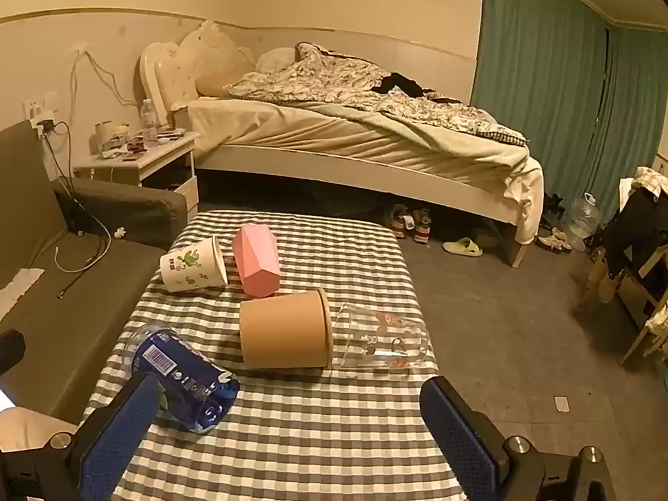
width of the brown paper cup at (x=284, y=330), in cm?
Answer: 8.7 cm.
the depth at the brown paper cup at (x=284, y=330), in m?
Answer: 0.296 m.
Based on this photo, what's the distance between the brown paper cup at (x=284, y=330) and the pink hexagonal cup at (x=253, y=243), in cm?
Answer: 16.8 cm.
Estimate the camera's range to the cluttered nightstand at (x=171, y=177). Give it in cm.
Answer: 135.3 cm.
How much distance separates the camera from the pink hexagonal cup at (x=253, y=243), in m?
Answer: 0.424 m.
